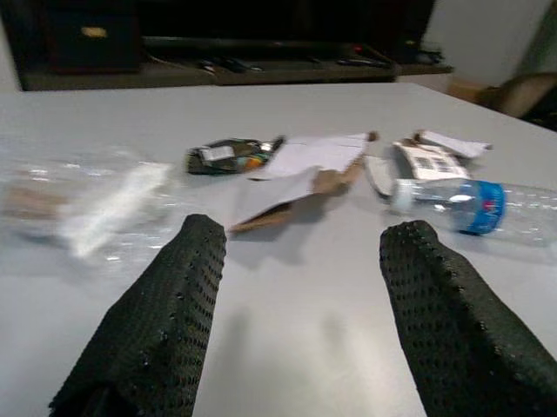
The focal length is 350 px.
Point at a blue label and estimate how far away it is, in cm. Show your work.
Location: (490, 213)
Opposite edges: (481, 233), (495, 183)
Size in the image = sqrt((495 - 481)**2 + (233 - 183)**2) = 52 px
Physical size ~ 4.7 cm
Distance from the camera = focal length * physical size / size in the image = 350 * 4.7 / 52 = 31.6 cm
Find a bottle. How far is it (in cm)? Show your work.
Location: (517, 213)
Opposite edges: (471, 233), (479, 181)
Size in the image = sqrt((479 - 471)**2 + (233 - 181)**2) = 53 px
Physical size ~ 4.8 cm
Distance from the camera = focal length * physical size / size in the image = 350 * 4.8 / 53 = 31.7 cm
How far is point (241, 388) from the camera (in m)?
0.180
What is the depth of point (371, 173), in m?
0.410
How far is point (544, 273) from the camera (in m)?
0.291
